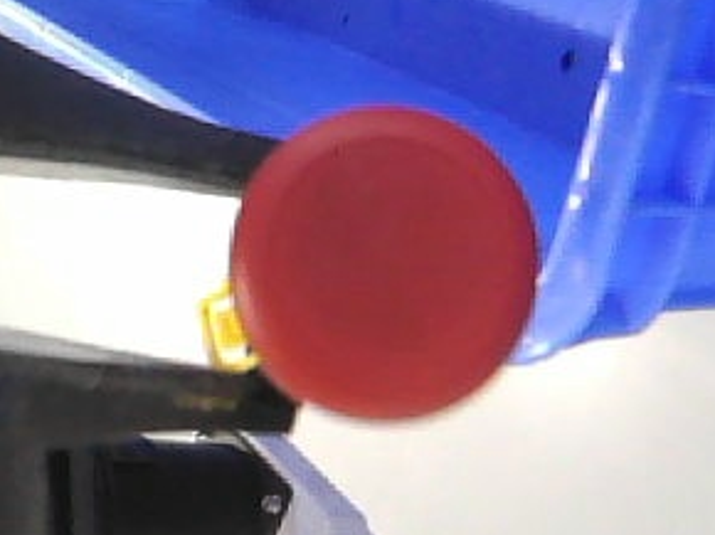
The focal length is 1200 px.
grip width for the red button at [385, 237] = 1.4 inches
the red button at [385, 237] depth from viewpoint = 5.4 inches
